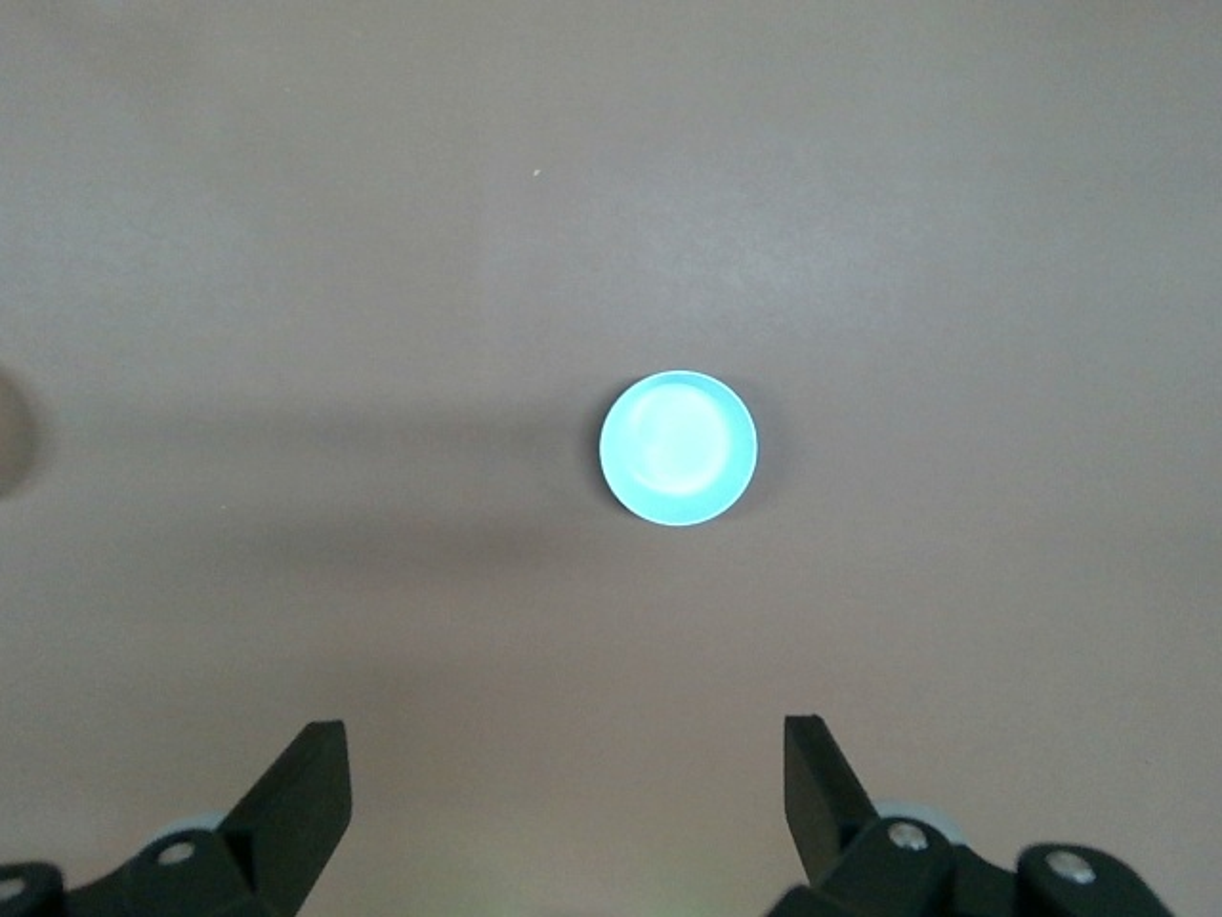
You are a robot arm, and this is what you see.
Query: In this image, is the blue bowl narrower than 0.3m? (yes/no)
Result: yes
